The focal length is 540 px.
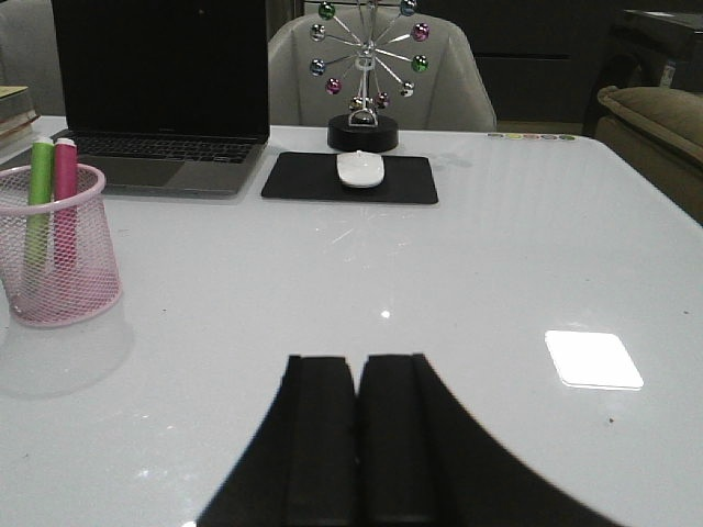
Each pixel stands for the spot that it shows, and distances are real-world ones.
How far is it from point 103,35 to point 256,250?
463mm

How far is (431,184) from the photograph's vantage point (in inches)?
26.25

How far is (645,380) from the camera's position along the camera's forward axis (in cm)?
37.0

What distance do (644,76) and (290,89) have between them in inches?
52.04

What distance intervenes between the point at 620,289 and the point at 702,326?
0.067 meters

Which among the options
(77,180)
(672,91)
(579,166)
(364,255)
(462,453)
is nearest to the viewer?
(462,453)

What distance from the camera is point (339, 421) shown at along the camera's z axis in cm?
9.5

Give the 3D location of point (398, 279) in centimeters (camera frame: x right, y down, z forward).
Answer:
(4.4, 2.5, 47.7)

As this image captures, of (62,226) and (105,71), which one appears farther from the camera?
(105,71)

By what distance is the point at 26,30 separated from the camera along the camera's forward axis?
110.7 cm

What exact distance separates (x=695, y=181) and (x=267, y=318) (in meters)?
1.103

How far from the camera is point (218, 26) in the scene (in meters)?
0.749

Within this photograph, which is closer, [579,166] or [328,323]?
[328,323]

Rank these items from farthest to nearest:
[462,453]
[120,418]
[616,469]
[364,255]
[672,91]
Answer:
[672,91] → [364,255] → [120,418] → [616,469] → [462,453]

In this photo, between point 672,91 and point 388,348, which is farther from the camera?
point 672,91

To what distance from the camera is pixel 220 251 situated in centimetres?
51.3

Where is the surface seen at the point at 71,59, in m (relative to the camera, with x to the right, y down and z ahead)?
(-0.392, -0.272, 0.776)

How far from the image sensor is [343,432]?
92mm

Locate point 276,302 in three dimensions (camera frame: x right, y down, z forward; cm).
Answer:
(-5.9, 4.2, 44.0)

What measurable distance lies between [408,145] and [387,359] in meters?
0.723

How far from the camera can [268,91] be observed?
2.555ft

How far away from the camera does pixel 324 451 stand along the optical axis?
0.283 feet
